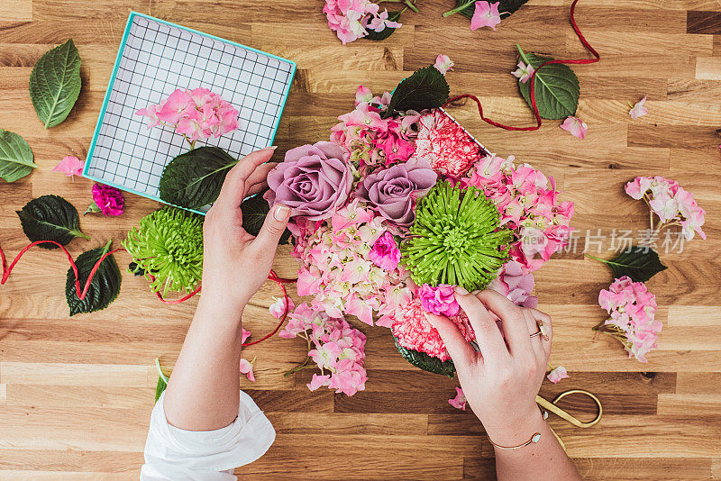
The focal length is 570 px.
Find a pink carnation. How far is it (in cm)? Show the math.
Pixel: (424, 331)
Edges: (393, 322), (474, 339)
Size in pixels = √((474 − 393)² + (339 − 322)²) = 83 px
Physical size ≈ 8.0 cm
Distance from the camera = focal length × physical size / size in pixels = 570 × 8.0 / 83 = 54.9 cm
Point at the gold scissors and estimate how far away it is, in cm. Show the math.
Pixel: (565, 414)
Edges: (538, 404), (602, 413)
Size in pixels = √((602 − 538)² + (413 − 404)²) = 65 px
Physical size ≈ 8.3 cm
Distance from the camera = focal length × physical size / size in pixels = 570 × 8.3 / 65 = 72.8 cm
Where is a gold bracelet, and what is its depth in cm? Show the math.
Pixel: (524, 445)
Edges: (489, 442), (540, 439)
Size in pixels = √((540 − 489)² + (442 − 439)²) = 51 px
Physical size ≈ 5.3 cm
Distance from the camera = focal length × physical size / size in pixels = 570 × 5.3 / 51 = 59.2 cm
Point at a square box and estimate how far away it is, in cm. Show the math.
Pixel: (166, 73)
Edges: (88, 149), (269, 53)
Size in pixels = √((269 − 88)² + (149 − 53)²) = 205 px
Physical size ≈ 23.7 cm
Distance from the camera = focal length × physical size / size in pixels = 570 × 23.7 / 205 = 65.9 cm
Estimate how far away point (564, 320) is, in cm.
73.5
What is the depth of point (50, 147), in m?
0.69
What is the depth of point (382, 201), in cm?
50.5
